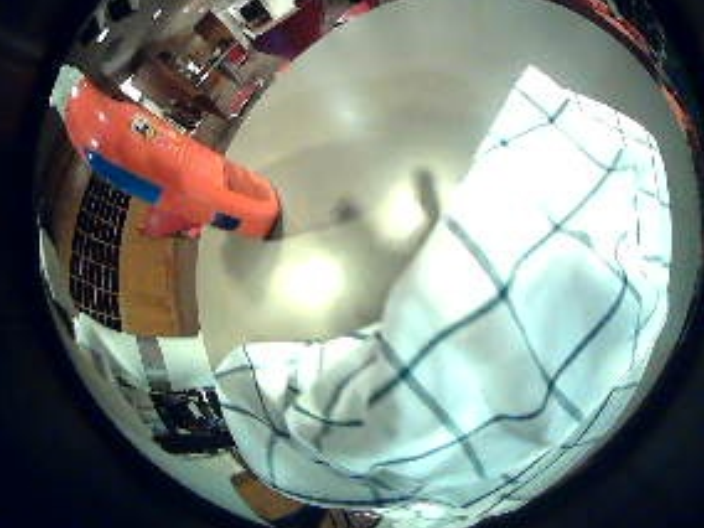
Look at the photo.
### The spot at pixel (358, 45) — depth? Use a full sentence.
Along the camera's viewing axis, the spot at pixel (358, 45) is 149 mm out.

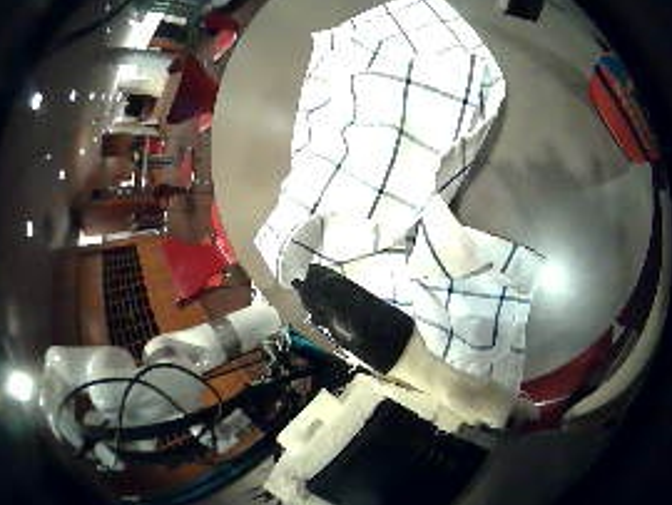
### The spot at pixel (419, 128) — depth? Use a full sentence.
Along the camera's viewing axis, the spot at pixel (419, 128) is 146 mm out.

